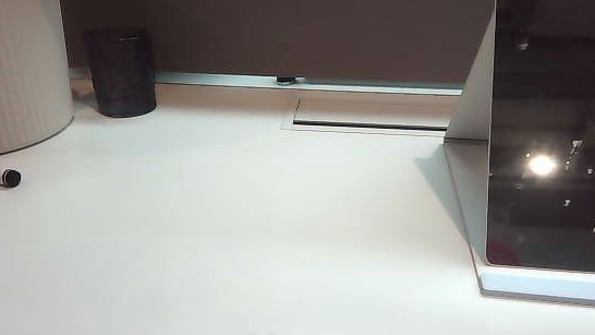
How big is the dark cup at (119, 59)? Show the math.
Real size ≈ 11.1 cm
Endpoints: (116, 27), (126, 116)
Apparent size = √((126 − 116)² + (116 − 27)²) = 90 px
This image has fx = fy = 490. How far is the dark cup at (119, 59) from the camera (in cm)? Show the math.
Distance from the camera = focal length × real size ÷ apparent size = 490 × 11.1 ÷ 90 = 60.4 cm
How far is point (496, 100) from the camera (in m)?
0.39
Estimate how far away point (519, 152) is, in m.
0.38
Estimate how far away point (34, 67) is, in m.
0.53
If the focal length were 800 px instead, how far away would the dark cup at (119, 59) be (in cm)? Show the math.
Distance from the camera = focal length × real size ÷ apparent size = 800 × 11.1 ÷ 90 = 98.7 cm
